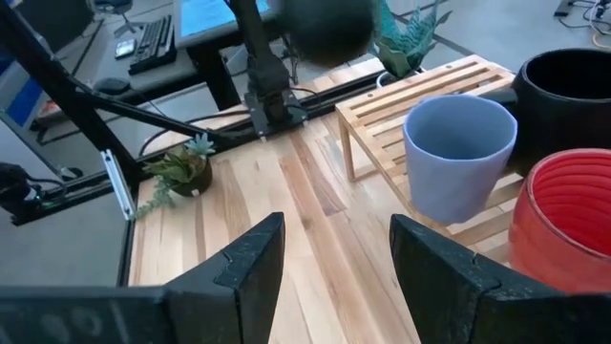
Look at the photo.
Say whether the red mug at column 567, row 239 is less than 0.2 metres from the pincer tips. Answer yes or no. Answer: Yes.
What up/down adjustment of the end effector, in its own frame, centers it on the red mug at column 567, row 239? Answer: Down: 0.039 metres.
